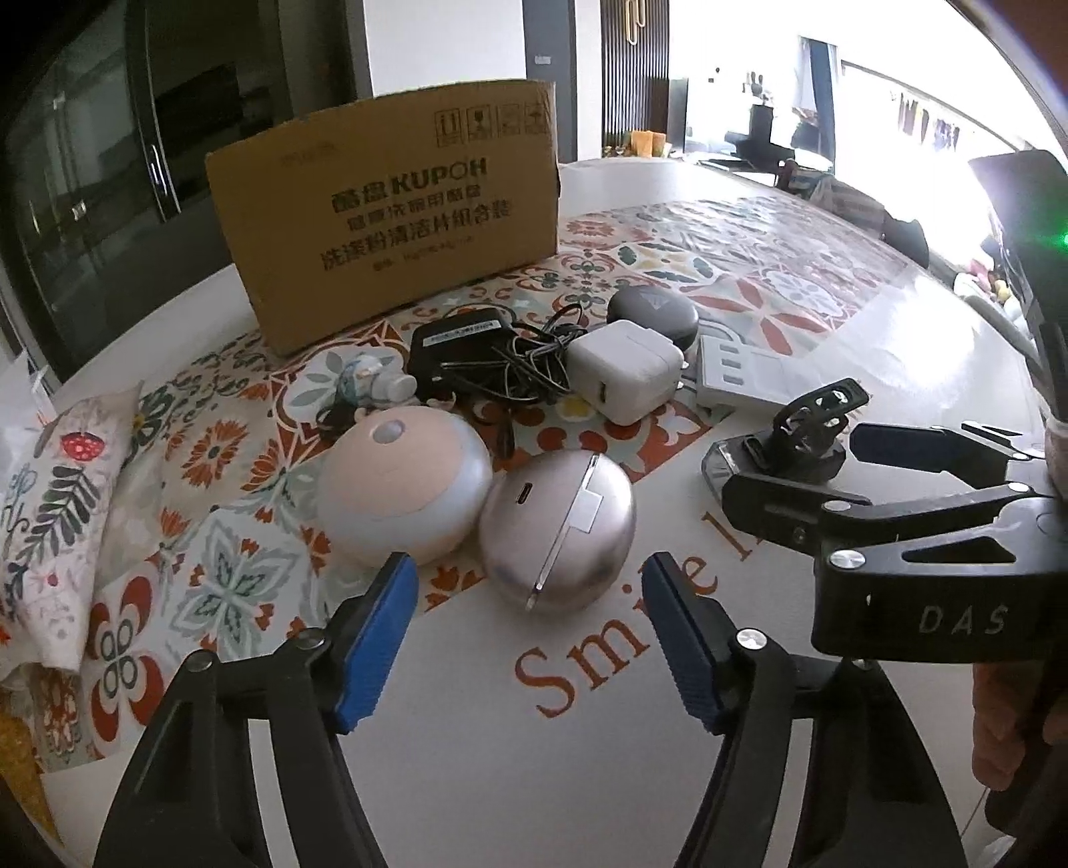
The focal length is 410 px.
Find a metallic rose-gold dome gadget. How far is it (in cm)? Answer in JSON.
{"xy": [556, 531], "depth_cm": 12.3}
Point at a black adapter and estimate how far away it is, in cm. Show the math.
Pixel: (461, 348)
Edge pixels: (417, 386), (568, 380)
Span in pixels = √((568 - 417)² + (386 - 380)²) = 151 px
True span ≈ 7.1 cm
Distance = focal length × true span / span in pixels = 410 × 7.1 / 151 = 19.3 cm
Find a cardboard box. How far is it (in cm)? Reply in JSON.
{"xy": [388, 207], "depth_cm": 21.0}
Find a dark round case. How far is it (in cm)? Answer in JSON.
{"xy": [653, 314], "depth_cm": 20.7}
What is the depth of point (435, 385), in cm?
18.3
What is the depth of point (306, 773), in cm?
4.1
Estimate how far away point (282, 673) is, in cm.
6.1
